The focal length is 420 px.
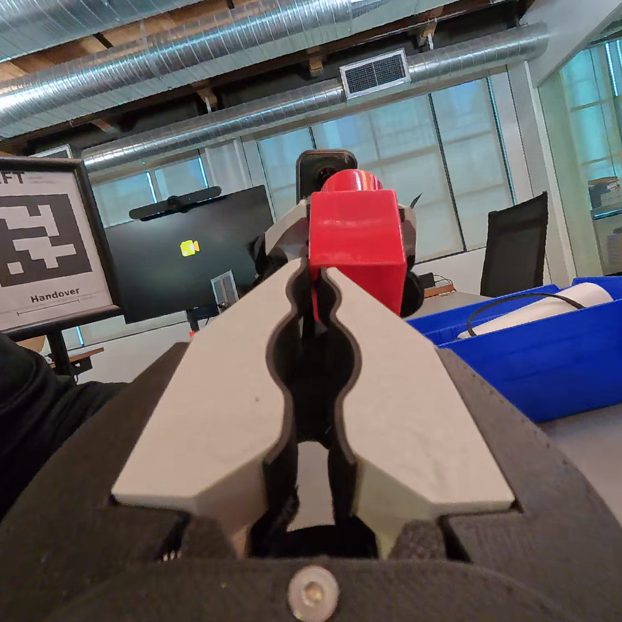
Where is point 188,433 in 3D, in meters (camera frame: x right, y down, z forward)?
(-0.022, 0.022, 0.074)

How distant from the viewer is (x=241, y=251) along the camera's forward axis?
155.60 inches

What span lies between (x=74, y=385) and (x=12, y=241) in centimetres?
41.6

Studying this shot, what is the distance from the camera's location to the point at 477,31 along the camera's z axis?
15.261ft

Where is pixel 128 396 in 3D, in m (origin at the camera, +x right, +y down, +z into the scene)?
(-0.036, 0.017, 0.081)

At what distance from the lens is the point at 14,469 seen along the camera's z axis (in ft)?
1.25

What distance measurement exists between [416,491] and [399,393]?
2.1 centimetres

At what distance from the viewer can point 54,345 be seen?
77.0cm

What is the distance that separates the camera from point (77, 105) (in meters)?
3.43

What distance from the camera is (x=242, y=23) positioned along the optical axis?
3.09 meters

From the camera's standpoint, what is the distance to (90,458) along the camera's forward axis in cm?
7.0

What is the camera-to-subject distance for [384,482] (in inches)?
2.65

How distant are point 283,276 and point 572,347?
373 millimetres

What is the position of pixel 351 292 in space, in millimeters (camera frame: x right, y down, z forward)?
(11, -5, 115)

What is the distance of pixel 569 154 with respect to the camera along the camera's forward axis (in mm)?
4720
